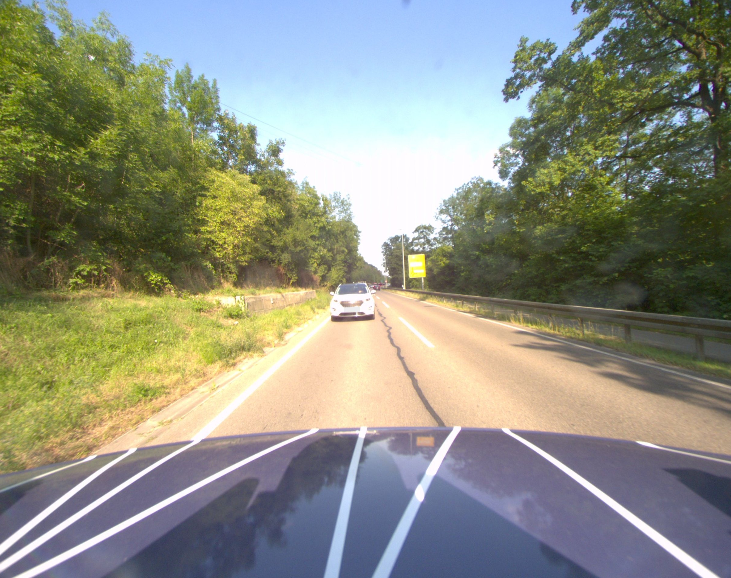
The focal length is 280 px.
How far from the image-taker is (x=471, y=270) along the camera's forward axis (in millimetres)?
23416

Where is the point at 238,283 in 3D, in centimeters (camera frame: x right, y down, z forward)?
(-715, -30, 1552)

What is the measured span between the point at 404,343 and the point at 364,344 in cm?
111

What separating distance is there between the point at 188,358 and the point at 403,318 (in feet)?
29.4

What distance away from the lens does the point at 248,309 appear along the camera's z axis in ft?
37.2

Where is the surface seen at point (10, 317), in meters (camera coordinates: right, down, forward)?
(-6.56, 0.53, 5.07)

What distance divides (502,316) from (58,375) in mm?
13174

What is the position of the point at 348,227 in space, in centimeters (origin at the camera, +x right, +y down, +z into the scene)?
(-269, -970, 4368)

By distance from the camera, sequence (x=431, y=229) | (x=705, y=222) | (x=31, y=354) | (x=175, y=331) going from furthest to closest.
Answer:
(x=431, y=229) > (x=705, y=222) > (x=175, y=331) > (x=31, y=354)

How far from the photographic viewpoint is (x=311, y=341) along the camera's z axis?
27.7 ft

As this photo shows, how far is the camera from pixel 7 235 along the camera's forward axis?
647cm

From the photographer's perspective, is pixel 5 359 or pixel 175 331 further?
pixel 175 331

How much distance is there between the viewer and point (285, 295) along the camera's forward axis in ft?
55.1

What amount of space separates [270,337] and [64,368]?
189 inches

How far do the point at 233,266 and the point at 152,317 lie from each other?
8385mm

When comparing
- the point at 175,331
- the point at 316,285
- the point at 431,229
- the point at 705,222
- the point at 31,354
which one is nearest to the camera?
the point at 31,354

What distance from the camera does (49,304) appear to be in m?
6.13

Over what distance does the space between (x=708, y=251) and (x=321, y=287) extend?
33519 mm

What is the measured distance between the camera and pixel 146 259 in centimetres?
972

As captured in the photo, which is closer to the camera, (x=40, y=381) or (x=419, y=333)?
(x=40, y=381)

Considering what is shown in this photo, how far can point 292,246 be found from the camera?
2107 centimetres

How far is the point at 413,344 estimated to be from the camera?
7.44m

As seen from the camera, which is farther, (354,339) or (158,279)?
(158,279)
